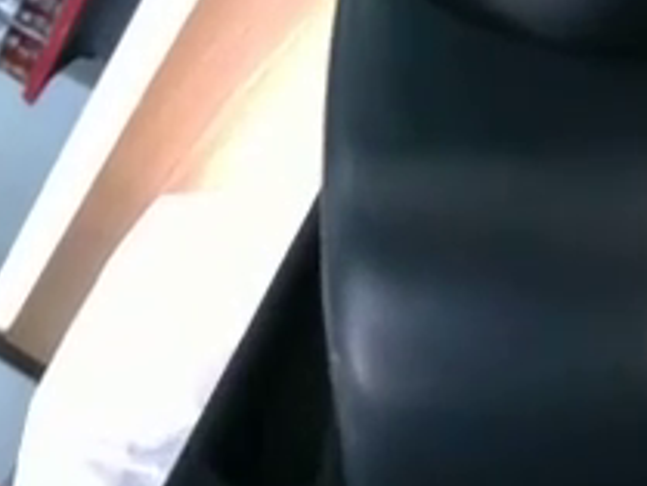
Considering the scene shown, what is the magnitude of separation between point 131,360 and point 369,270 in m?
0.395

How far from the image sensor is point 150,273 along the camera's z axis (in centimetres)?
41.3

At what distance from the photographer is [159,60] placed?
1.461ft

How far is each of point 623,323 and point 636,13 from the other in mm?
18

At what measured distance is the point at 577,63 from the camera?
0.059m

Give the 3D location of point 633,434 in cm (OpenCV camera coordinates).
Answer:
(1.7, 1.1, 5.6)

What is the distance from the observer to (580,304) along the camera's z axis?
0.173ft

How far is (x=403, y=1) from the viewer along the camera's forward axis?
0.210 ft

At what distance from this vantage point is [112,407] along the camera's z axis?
448mm

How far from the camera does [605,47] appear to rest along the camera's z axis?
5.8 centimetres

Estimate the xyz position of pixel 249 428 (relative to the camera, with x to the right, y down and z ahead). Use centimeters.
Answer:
(-0.6, 1.6, 9.0)

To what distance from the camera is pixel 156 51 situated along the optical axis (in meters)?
0.445

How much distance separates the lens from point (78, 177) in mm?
538

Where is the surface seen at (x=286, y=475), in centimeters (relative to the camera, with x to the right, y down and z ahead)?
(-0.3, 1.9, 8.7)
